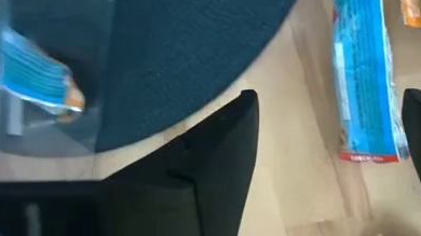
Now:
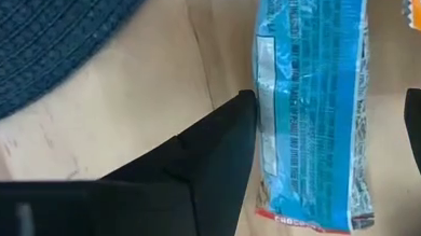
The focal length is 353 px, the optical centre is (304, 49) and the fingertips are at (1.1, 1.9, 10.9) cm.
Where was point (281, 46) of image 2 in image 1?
[346, 46]
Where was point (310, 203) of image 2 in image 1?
[372, 139]
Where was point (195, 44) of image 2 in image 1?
[299, 59]
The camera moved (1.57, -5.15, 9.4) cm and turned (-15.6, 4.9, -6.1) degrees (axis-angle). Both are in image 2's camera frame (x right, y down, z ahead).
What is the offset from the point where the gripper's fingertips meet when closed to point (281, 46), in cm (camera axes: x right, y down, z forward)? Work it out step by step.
Same point in image 1: (346, 46)
Lens distortion: small
Without the rotation = (346, 46) rotated by (15.6, -4.9, 6.1) degrees = (322, -49)
Shift in y = -49 − 46 = -95 px
Pixels from centre = -49 − 49 = -98 px
Depth = (focal length × move down − pixels from centre × move ahead) ÷ shift = (353 × (-5.15) − (-98) × 9.4) ÷ (-95) = (-1817.95 − (-921.2)) ÷ (-95) = -896.75 ÷ (-95) = 9.4 cm
Right of the camera = (x − centre x) × depth ÷ focal length = (281 − 304) × 9.4 ÷ 353 = -0.6 cm
Down from the camera = (y − centre y) × depth ÷ focal length = (46 − 49) × 9.4 ÷ 353 = -0.1 cm
Offset = (right, down, depth) − fingertips = (-0.6, -0.1, 9.4) − (1.1, 1.9, 10.9) = (-1.7, -2.0, -1.5) cm
Between the fingers? no
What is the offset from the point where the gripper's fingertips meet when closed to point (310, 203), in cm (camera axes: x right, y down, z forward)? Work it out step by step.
Same point in image 1: (372, 139)
Lens distortion: small
Without the rotation = (372, 139) rotated by (15.6, -4.9, 6.1) degrees = (335, 45)
Shift in y = 45 − 203 = -158 px
Pixels from centre = 45 − 49 = -4 px
Depth = (focal length × move down − pixels from centre × move ahead) ÷ shift = (353 × (-5.15) − (-4) × 9.4) ÷ (-158) = (-1817.95 − (-37.6)) ÷ (-158) = -1780.35 ÷ (-158) = 11.3 cm
Right of the camera = (x − centre x) × depth ÷ focal length = (310 − 304) × 11.3 ÷ 353 = 0.2 cm
Down from the camera = (y − centre y) × depth ÷ focal length = (203 − 49) × 11.3 ÷ 353 = 4.9 cm
Offset = (right, down, depth) − fingertips = (0.2, 4.9, 11.3) − (1.1, 1.9, 10.9) = (-0.9, 3.0, 0.4) cm
Between the fingers? no
